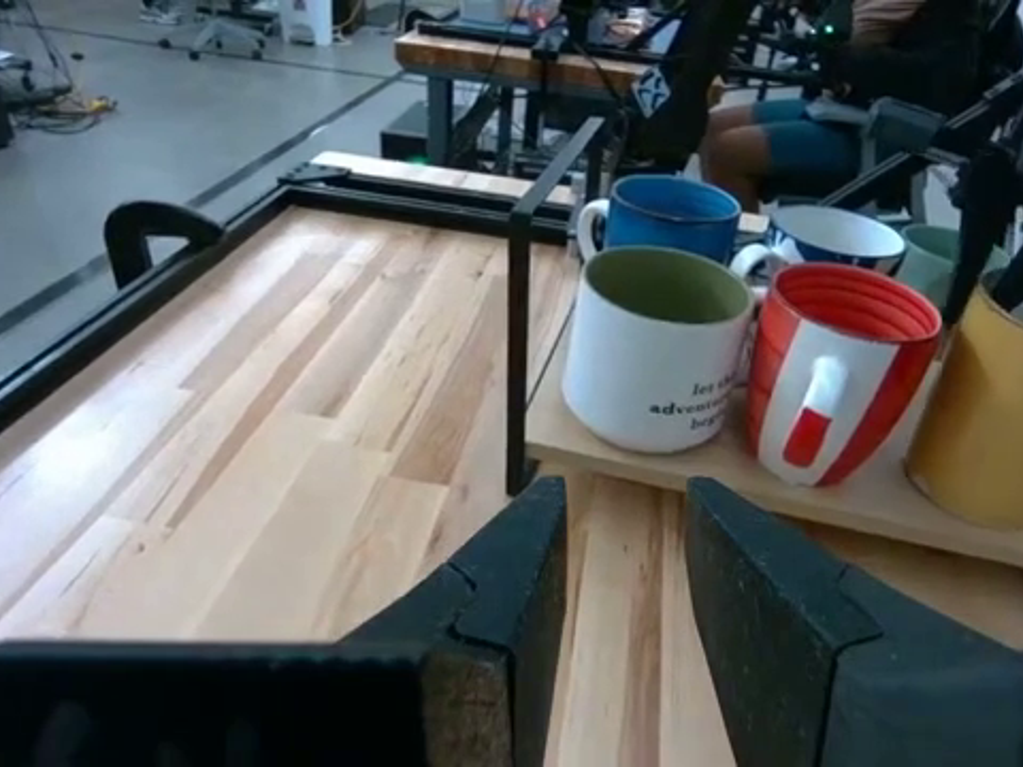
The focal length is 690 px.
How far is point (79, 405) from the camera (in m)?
0.45
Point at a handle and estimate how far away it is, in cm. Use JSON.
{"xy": [825, 393], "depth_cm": 32.1}
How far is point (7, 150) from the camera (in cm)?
298.9
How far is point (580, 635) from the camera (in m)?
0.35
